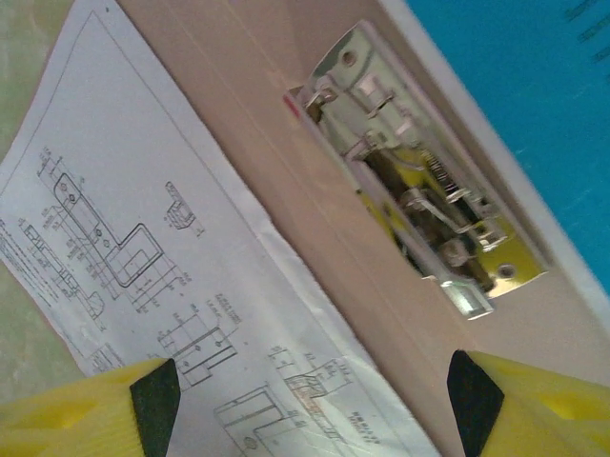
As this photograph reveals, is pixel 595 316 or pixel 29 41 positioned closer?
pixel 595 316

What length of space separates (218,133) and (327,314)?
0.303 feet

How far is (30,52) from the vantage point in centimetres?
19.9

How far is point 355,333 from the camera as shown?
0.16 m

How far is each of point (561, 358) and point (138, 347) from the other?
0.23m

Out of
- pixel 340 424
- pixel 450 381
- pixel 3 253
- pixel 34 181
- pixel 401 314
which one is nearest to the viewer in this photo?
pixel 450 381

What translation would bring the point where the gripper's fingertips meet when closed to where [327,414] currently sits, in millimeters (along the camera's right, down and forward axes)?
(8, 56, 91)

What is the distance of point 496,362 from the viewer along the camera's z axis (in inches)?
3.24

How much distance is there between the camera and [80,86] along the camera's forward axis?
0.616 feet

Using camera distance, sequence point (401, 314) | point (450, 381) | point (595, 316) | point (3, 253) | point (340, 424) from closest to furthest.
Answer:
point (450, 381), point (595, 316), point (401, 314), point (340, 424), point (3, 253)

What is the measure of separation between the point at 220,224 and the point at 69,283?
14.8 centimetres

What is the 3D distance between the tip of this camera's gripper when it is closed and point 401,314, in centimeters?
6.7

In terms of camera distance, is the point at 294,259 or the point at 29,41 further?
the point at 29,41

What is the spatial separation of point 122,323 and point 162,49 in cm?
16.8

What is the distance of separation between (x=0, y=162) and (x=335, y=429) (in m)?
0.27

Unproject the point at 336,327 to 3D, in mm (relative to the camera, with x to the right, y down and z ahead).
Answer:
(13, 43, 164)

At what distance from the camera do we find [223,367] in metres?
0.21

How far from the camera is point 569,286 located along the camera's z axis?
120 millimetres

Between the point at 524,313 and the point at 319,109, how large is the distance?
0.333 feet

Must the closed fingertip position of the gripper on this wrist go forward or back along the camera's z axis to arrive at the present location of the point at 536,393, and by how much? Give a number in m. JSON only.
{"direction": "back", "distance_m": 0.024}

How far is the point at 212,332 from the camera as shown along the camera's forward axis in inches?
7.96

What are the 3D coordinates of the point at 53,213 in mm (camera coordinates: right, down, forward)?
(-161, -10, 232)

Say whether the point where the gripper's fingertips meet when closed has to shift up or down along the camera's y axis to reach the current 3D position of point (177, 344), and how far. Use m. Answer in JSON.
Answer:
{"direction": "down", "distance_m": 0.032}

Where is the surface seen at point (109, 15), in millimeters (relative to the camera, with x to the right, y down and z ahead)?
(-91, -97, 167)

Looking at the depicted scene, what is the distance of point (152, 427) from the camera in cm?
8.0

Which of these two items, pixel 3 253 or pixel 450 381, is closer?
pixel 450 381

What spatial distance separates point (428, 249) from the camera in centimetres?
12.4
